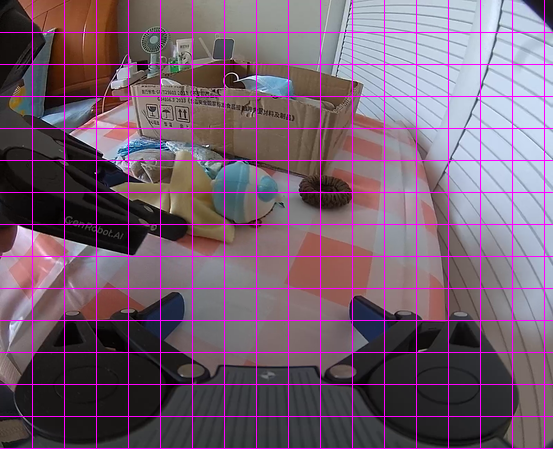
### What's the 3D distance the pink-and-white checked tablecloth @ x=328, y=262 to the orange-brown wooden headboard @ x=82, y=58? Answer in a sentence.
It comes to 1059 millimeters.

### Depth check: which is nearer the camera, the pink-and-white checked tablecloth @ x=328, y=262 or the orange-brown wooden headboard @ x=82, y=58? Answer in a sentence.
The nearer one is the pink-and-white checked tablecloth.

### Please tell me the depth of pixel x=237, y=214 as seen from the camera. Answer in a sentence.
I'd say 189 millimeters.

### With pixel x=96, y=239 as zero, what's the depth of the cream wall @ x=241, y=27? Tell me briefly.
Roughly 652 millimeters farther from the camera.

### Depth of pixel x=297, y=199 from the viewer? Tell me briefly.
Roughly 235 millimeters from the viewpoint.

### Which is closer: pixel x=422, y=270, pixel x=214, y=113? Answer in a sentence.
It's pixel x=422, y=270.

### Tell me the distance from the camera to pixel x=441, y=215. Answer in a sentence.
The depth is 320 millimeters.

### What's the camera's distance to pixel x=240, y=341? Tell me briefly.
About 139 millimeters.

